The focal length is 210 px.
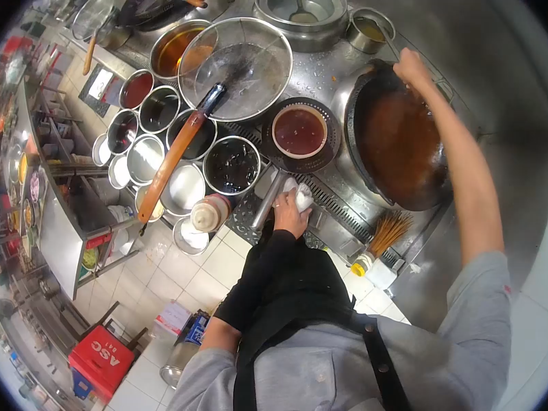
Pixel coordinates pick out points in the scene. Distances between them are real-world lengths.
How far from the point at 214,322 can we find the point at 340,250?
1.549 ft

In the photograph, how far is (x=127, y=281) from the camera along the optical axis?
5.553ft

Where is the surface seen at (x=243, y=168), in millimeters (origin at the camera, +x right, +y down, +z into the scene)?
(-87, -107, 597)

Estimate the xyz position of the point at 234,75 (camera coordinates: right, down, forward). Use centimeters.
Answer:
(-10.7, -34.8, 47.8)

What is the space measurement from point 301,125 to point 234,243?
3.831 feet

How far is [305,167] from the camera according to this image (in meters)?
0.661

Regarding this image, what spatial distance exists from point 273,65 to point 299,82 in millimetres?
237

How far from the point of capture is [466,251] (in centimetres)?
19.2

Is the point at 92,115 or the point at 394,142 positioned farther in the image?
the point at 92,115

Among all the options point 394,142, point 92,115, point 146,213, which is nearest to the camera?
point 146,213

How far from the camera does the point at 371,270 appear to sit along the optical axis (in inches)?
27.40

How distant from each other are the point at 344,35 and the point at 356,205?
69.8 centimetres

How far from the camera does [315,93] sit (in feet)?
2.190

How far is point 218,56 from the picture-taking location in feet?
1.507

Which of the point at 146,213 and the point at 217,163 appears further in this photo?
the point at 217,163

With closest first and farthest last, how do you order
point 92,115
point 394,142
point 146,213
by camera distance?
point 146,213
point 394,142
point 92,115

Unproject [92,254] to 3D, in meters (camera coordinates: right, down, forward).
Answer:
(-1.216, 0.312, 0.987)

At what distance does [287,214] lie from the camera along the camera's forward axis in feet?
1.867

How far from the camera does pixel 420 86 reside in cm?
29.1

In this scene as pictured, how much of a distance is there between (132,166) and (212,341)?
0.563 m

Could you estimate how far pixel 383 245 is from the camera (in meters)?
0.649

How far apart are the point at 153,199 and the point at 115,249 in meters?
1.259
